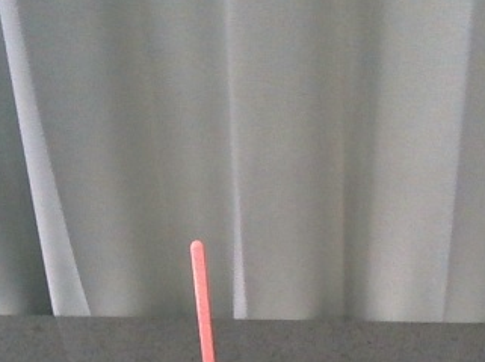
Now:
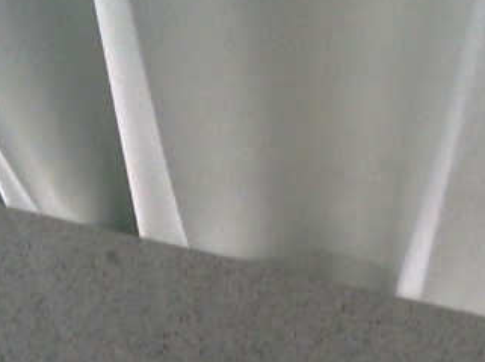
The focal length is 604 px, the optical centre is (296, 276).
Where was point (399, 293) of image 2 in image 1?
[235, 316]
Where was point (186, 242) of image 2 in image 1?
[89, 312]
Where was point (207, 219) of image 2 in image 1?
[103, 287]
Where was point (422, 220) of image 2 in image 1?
[236, 258]
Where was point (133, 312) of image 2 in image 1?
[60, 351]
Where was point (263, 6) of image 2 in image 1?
[125, 149]
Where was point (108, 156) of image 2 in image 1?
[28, 261]
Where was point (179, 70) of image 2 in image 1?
[79, 189]
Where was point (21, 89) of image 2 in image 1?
out of view
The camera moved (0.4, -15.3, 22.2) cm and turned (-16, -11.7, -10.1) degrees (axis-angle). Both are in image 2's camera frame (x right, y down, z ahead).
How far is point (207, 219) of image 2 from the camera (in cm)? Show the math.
Match in image 1: (103, 287)
Lens distortion: small
Without the rotation = (103, 287) rotated by (16, 11.7, 10.1) degrees = (243, 94)
Disparity in y = 94 - 219 = -125 px
Pixels from centre = 94 - 276 = -182 px
Depth = (focal length * move down - pixels from centre * move ahead) / disparity = (604 * (-15.3) - (-182) * 22.2) / (-125) = (-9241.2 - (-4040.4)) / (-125) = -5200.8 / (-125) = 41.6 cm
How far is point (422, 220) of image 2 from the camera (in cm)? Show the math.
Match in image 1: (236, 258)
Lens distortion: small
Without the rotation = (236, 258) rotated by (16, 11.7, 10.1) degrees = (380, 84)
Disparity in y = 84 - 220 = -136 px
Pixels from centre = 84 - 276 = -192 px
Depth = (focal length * move down - pixels from centre * move ahead) / disparity = (604 * (-15.3) - (-192) * 22.2) / (-136) = (-9241.2 - (-4262.4)) / (-136) = -4978.8 / (-136) = 36.6 cm
